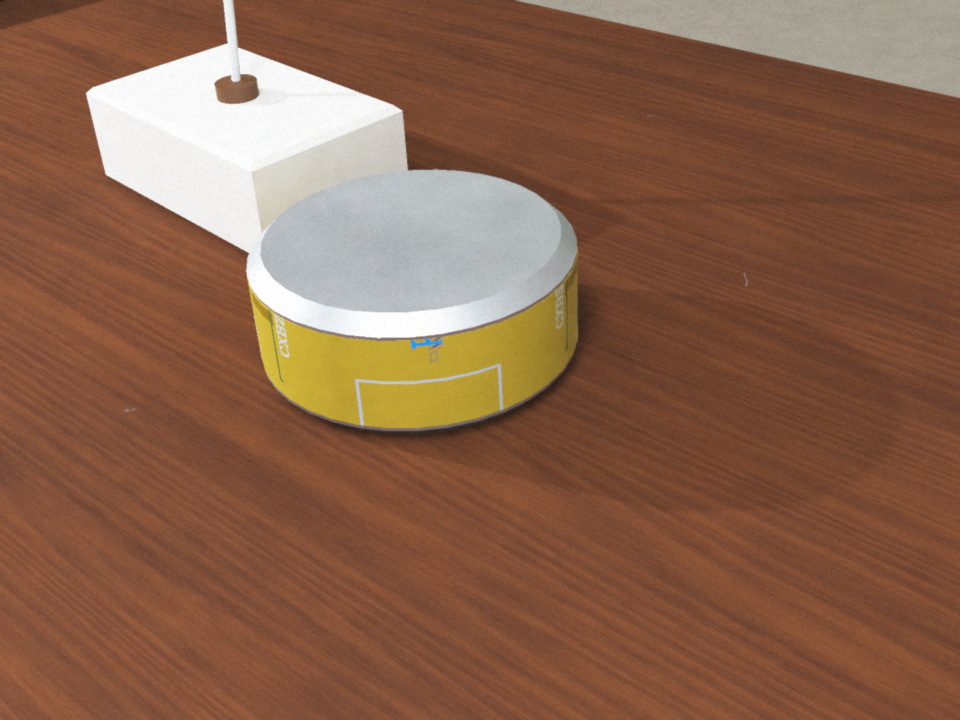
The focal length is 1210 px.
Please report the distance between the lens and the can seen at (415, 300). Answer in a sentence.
The depth is 282 mm.
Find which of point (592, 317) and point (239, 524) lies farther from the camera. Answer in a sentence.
Point (592, 317), it's more distant.
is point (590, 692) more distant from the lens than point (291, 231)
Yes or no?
No
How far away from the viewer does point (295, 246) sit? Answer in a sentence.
Point (295, 246) sits about 307 mm away.
